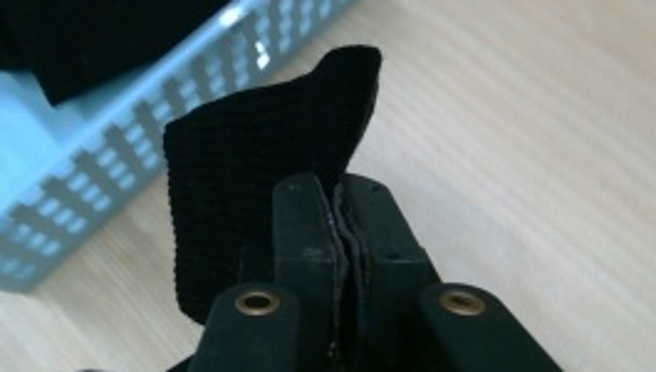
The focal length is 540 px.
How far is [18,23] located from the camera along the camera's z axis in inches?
9.84

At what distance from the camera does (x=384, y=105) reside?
29.2 cm

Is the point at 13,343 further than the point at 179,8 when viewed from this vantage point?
No

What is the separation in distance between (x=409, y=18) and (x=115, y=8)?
0.16 metres

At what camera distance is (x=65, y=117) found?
275 mm

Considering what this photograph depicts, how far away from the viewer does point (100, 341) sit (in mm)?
242

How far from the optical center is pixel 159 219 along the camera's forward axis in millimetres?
263

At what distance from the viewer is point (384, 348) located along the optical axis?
8.0 cm

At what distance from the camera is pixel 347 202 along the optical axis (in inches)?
4.12

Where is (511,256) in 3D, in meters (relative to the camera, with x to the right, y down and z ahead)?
(0.088, 0.034, 0.270)

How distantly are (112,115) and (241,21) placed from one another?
0.218ft

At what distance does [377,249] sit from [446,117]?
0.22 metres

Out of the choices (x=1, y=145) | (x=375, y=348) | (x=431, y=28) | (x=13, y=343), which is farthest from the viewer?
(x=431, y=28)

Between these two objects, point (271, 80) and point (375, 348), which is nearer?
point (375, 348)

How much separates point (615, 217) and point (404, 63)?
0.13m

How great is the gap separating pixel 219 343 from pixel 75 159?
0.16 meters

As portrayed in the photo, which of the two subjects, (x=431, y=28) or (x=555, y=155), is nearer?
(x=555, y=155)

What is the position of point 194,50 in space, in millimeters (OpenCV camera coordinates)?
(-51, -51, 200)

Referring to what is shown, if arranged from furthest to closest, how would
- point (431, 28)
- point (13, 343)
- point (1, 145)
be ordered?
point (431, 28), point (1, 145), point (13, 343)

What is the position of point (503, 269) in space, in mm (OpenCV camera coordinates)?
(84, 40, 268)

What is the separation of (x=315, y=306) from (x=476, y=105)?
238mm

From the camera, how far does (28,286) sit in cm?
24.1

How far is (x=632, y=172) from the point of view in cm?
28.9
